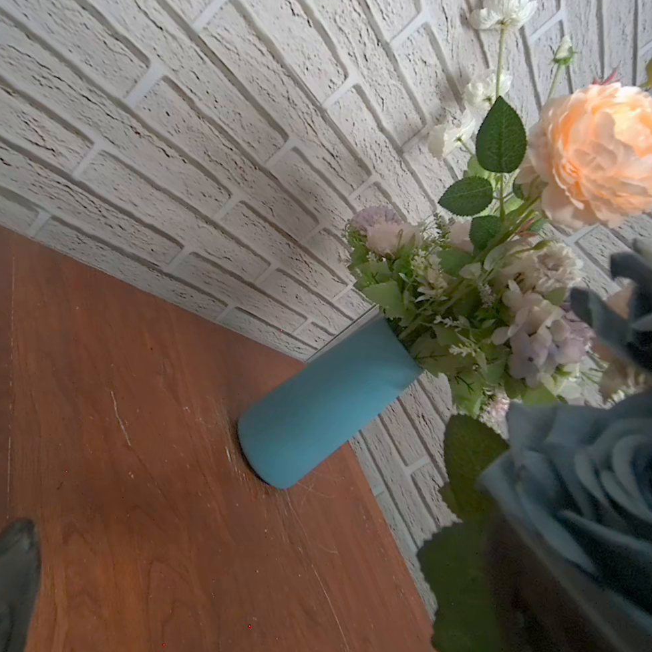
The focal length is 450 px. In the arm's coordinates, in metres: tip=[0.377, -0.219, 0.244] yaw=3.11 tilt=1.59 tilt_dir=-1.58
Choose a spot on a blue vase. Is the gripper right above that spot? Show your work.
Blue vase: at (320, 409)
Spot straight below the gripper: below the picture
Error right in the picture ≈ 0.214 m
Error up in the picture ≈ 0.320 m
Picture right, in the arm's axes = (cos(yaw), sin(yaw)) = (cos(3.11), sin(3.11)) = (-1.000, 0.032)
Picture up, in the arm's axes = (-sin(yaw), cos(yaw)) = (-0.032, -1.000)
Move = error right × picture right + error up × picture up = 0.214 × (-1.000, 0.032) + 0.320 × (-0.032, -1.000) = (-0.224, -0.313) m
Goal = tip + move = (0.377, -0.219) + (-0.224, -0.313) = (0.153, -0.532) m
Length of the move = √((-0.224)² + (-0.313)²) = 0.385 m
Lined up (within 0.02 m)? 0.385 ≥ 0.02, so no
